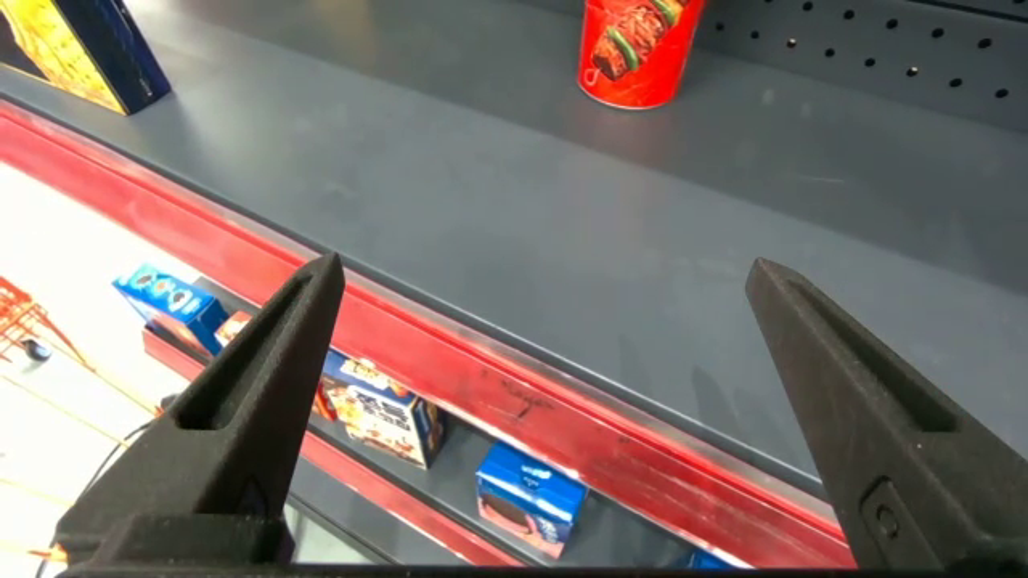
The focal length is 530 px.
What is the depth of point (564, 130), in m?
0.349
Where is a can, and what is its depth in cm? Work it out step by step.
Pixel: (636, 31)
Edges: (580, 54), (688, 54)
Span in pixels = 688 - 580 = 108 px
Real span ≈ 7.1 cm
Depth = focal length * real span / span in pixels = 530 * 7.1 / 108 = 34.8 cm
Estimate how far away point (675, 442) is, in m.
0.223
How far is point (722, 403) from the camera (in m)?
0.236
